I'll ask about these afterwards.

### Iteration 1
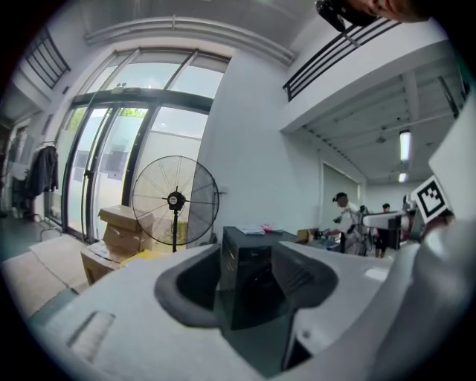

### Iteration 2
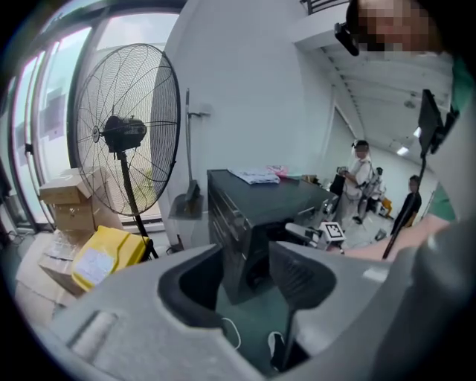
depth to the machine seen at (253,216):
0.9 feet
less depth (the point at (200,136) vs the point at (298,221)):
The point at (298,221)
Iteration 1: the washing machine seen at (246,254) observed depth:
2.1 feet
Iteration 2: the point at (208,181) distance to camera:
2.0 feet
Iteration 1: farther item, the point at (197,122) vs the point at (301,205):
The point at (301,205)
